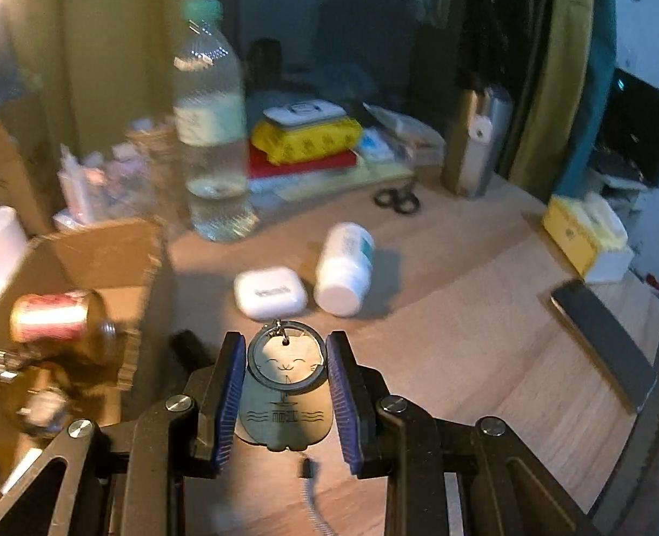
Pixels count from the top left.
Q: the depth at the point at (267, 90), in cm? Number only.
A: 53.9
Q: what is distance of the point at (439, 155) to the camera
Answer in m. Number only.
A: 0.506
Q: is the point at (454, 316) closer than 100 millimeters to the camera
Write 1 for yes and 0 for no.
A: 0
